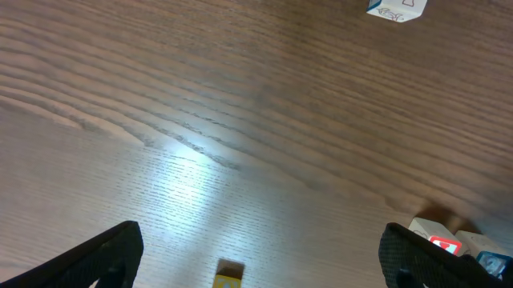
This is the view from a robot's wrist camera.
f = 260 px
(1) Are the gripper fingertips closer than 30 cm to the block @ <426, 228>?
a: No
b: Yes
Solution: b: Yes
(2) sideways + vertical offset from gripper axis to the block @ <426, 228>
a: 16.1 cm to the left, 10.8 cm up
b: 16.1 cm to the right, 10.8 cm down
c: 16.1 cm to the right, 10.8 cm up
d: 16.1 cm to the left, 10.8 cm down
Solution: b: 16.1 cm to the right, 10.8 cm down
